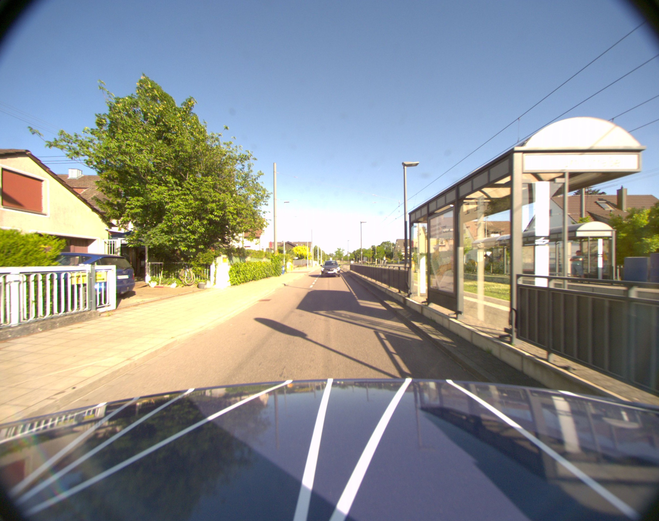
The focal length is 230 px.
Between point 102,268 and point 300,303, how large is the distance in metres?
6.38

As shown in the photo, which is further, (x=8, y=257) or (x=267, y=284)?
(x=267, y=284)

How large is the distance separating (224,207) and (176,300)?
160 inches

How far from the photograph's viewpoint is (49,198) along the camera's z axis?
910cm

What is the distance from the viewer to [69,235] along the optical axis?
9.82 meters

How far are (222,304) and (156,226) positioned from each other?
6070mm

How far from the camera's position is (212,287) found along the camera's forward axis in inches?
455

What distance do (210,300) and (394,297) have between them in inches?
282

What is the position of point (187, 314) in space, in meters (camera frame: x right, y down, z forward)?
(-4.38, 1.56, 7.07)

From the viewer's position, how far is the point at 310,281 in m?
18.9

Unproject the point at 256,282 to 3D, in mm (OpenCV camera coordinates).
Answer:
(-5316, 1368, 16477)

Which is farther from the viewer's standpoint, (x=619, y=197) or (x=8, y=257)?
(x=619, y=197)

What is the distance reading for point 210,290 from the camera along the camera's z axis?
37.7 feet

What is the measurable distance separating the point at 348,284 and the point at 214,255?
8.39 metres

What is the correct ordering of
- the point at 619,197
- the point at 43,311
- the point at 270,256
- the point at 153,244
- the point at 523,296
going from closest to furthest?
1. the point at 523,296
2. the point at 43,311
3. the point at 153,244
4. the point at 270,256
5. the point at 619,197

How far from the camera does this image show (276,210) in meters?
22.0

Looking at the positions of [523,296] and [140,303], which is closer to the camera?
[523,296]

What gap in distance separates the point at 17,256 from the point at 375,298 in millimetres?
9396

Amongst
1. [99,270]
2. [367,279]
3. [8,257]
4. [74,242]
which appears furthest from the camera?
[367,279]

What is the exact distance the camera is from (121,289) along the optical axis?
7682mm

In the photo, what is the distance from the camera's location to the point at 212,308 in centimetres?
803

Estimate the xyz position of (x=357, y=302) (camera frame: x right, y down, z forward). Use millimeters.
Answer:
(1035, 1555, 9058)

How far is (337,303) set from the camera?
9024 millimetres
